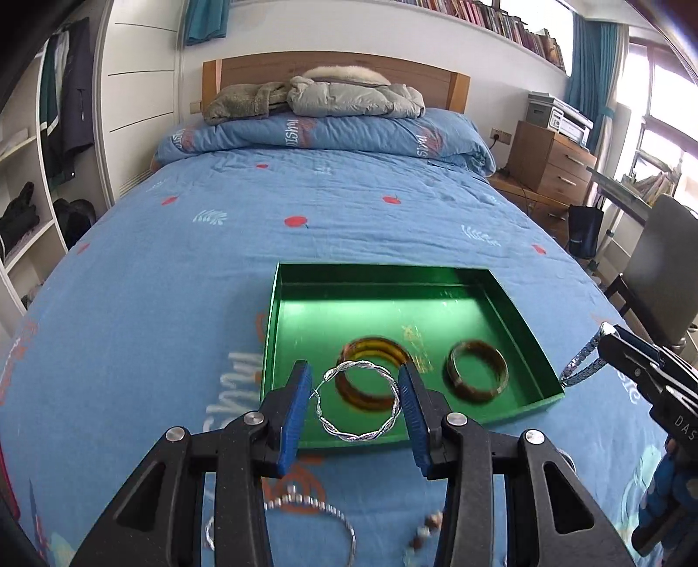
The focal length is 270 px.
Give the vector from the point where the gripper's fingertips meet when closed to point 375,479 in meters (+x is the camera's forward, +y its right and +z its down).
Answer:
(0.048, 0.016, 0.110)

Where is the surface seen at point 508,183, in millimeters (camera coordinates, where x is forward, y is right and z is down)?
(1264, 881, -651)

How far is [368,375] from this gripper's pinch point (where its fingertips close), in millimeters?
125

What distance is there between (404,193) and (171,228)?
0.559 meters

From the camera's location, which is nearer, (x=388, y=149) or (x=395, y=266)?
(x=395, y=266)

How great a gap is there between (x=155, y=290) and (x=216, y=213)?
0.236m

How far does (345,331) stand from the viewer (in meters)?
0.290

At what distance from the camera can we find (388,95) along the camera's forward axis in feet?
2.971

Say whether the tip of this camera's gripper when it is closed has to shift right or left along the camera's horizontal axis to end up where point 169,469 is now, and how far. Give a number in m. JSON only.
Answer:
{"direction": "left", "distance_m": 0.048}

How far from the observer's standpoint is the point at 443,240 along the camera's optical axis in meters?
0.486

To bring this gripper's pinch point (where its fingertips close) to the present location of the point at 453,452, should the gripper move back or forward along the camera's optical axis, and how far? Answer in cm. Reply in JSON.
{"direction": "back", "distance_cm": 6.7}

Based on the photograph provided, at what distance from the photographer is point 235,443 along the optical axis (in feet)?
0.198

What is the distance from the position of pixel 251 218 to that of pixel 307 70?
1.235m

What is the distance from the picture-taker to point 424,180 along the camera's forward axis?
776 millimetres

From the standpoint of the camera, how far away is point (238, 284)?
1.083 ft

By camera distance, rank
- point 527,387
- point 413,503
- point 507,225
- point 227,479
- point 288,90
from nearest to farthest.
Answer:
point 227,479, point 413,503, point 527,387, point 507,225, point 288,90

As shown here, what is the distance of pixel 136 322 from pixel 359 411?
0.294 metres

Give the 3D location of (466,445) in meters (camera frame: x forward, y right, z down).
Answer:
(0.062, 0.031, 0.041)

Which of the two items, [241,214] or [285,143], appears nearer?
[241,214]

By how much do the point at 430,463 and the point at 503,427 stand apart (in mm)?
215

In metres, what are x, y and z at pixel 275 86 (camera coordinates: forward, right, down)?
(0.869, -0.349, -0.919)

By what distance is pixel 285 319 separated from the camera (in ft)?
0.958

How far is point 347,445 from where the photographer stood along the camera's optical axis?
0.171 metres

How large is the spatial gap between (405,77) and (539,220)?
1.197 m

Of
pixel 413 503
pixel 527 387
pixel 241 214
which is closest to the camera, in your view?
pixel 413 503

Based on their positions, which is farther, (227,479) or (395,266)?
(395,266)

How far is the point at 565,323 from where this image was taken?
0.344 metres
